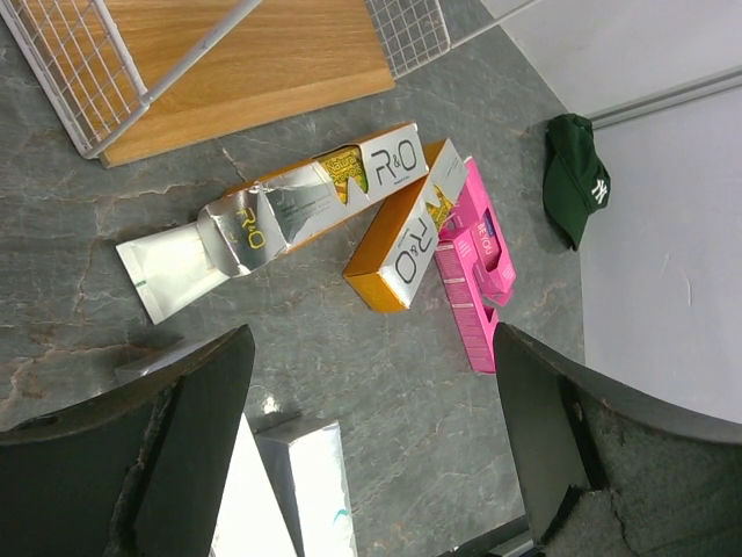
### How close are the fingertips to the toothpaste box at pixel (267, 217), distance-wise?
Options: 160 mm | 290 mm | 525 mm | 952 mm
160 mm

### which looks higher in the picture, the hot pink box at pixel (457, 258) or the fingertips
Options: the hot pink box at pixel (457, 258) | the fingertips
the hot pink box at pixel (457, 258)

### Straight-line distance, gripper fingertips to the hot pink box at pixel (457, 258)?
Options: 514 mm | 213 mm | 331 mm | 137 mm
331 mm

